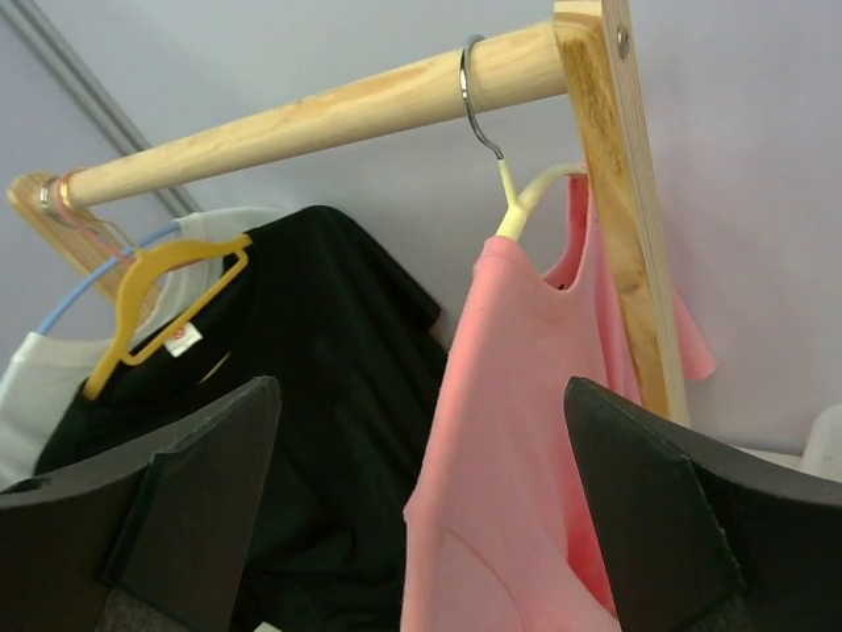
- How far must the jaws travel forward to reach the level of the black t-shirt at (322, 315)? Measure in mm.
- Approx. 300 millimeters.
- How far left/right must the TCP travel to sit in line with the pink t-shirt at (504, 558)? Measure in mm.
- Estimate: 35 millimeters right.
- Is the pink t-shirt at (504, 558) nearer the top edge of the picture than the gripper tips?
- No.
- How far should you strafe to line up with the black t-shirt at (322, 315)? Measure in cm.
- Around 11.3 centimeters left.
